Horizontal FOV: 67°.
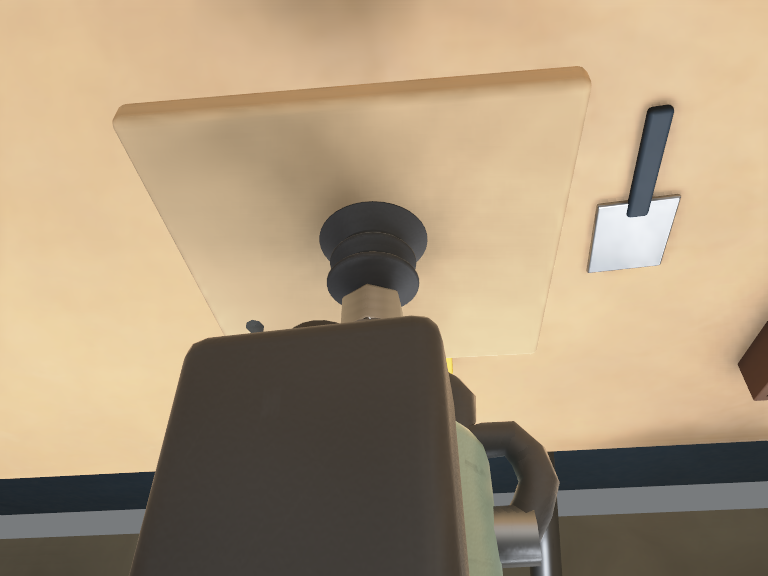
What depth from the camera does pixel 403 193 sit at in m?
0.122

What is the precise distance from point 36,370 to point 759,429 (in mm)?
548

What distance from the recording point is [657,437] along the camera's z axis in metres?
0.480

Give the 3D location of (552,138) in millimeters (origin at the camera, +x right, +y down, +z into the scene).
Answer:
(33, -29, 112)

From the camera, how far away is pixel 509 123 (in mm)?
109

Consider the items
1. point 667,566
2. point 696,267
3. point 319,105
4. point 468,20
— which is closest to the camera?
point 319,105

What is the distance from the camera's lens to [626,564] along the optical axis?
3014 millimetres

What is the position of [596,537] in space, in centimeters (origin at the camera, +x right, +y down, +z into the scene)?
(114.4, 134.3, 311.1)

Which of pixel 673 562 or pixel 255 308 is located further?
pixel 673 562

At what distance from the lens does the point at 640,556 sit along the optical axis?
3.029 m

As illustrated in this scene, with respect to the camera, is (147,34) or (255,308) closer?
(255,308)

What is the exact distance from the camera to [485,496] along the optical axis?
86 mm

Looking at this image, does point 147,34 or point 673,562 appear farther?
point 673,562

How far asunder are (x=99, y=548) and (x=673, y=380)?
380.8 centimetres

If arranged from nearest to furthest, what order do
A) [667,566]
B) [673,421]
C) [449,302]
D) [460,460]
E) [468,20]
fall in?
[460,460] < [449,302] < [468,20] < [673,421] < [667,566]

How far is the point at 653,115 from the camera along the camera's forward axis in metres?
0.229

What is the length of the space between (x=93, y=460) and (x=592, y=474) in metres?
2.623

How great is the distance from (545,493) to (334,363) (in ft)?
0.149

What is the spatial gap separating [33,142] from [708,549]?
3.617 m

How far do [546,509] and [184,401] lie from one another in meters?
0.056

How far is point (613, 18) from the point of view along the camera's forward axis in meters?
0.204

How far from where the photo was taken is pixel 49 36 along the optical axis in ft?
0.682

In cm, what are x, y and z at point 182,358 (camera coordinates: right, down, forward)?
(-13.2, 4.6, 37.9)
